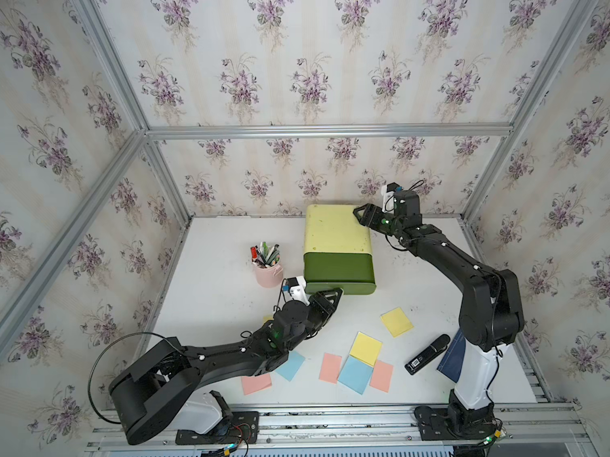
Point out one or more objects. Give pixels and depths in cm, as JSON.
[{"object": "pens in cup", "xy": [262, 255], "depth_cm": 98.1}, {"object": "pink pen cup", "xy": [270, 276], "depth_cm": 96.2}]
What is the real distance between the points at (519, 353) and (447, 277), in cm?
50.2
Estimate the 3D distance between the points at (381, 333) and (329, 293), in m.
0.270
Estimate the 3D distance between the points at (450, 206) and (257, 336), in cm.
100.3
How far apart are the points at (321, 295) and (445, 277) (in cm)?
28.9
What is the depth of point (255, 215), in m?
1.254
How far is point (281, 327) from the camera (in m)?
0.607
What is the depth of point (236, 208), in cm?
124.0
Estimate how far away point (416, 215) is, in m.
0.746
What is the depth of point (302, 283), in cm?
77.4
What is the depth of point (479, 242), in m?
1.210
